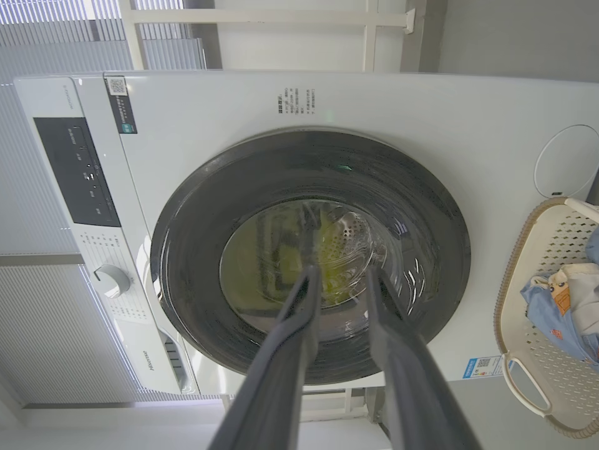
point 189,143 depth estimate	40.4 cm
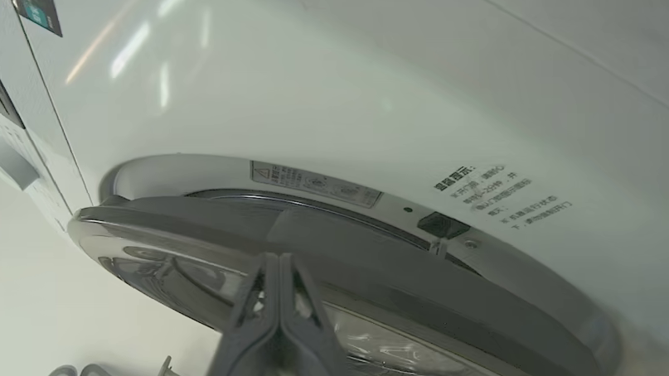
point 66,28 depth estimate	16.6 cm
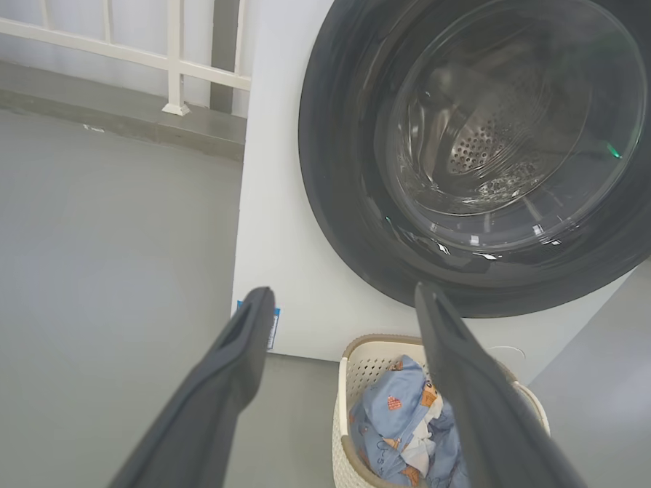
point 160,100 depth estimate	117.2 cm
